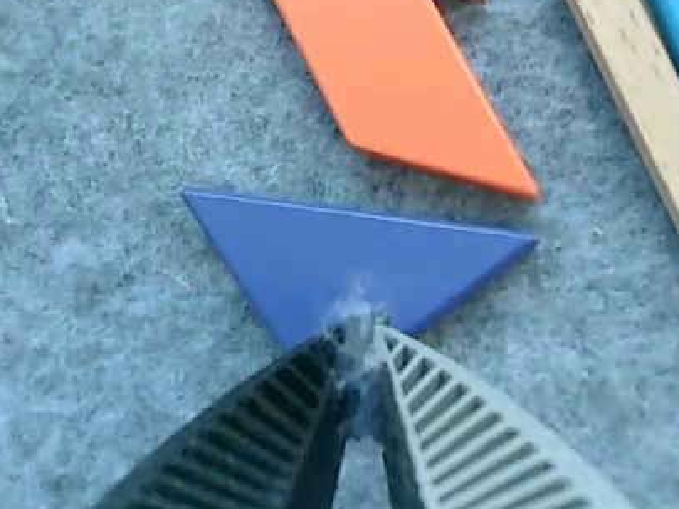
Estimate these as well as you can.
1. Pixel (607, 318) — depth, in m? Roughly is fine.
Roughly 0.13 metres.
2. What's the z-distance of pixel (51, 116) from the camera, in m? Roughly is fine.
Depth: 0.16 metres.
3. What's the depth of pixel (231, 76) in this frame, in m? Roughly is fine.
It's about 0.15 metres away.
